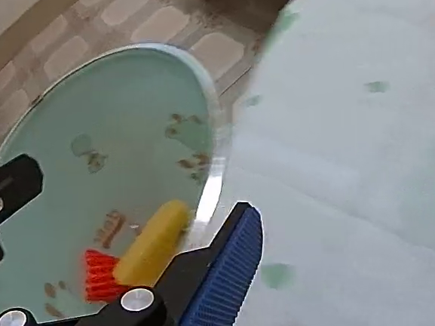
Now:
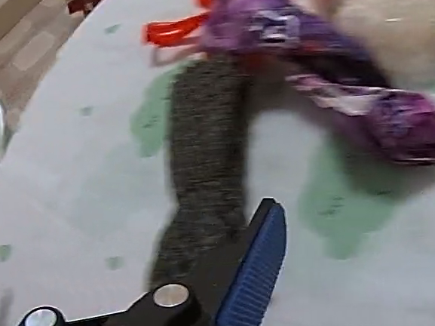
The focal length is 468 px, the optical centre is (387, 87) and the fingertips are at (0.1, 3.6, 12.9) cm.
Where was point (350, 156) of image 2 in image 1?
out of view
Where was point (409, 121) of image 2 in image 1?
out of view
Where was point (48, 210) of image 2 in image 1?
[352, 215]
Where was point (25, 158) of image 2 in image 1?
[284, 141]
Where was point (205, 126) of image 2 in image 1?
out of view
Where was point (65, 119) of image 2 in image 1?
[346, 95]
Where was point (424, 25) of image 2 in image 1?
out of view
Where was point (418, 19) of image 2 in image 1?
out of view
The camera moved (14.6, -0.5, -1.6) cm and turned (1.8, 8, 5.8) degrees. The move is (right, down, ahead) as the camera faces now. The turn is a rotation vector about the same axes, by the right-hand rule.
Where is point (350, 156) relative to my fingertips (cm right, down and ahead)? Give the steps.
Match in image 1: out of view, so can't triangulate
Depth: about 20.8 cm
Right of the camera = (x - centre x) * depth / focal length = (350 - 387) * 20.8 / 468 = -1.6 cm
Down from the camera = (y - centre y) * depth / focal length = (156 - 87) * 20.8 / 468 = 3.1 cm
Offset = (right, down, depth) - fingertips = (-1.6, 3.1, 20.8) - (0.1, 3.6, 12.9) = (-1.7, -0.5, 7.9) cm
Would closing now pinch that exact spot? no
